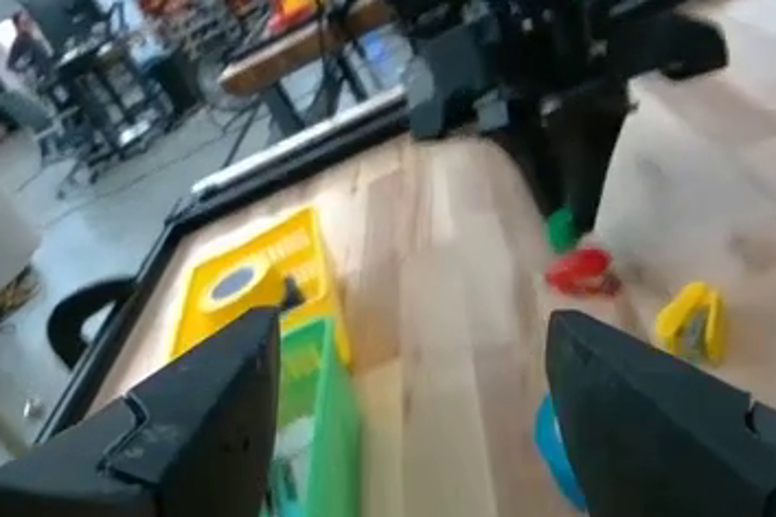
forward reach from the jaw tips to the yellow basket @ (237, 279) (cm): 37.1
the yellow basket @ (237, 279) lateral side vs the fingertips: left
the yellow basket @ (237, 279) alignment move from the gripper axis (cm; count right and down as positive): -10.1, 15.2
